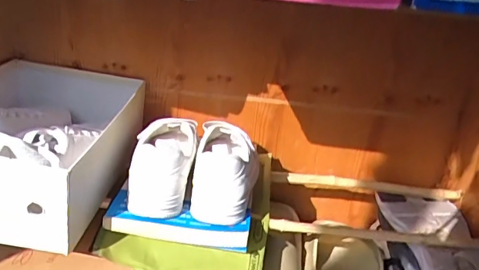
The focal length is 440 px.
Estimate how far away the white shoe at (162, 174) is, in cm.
51.1
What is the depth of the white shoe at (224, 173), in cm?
52.6
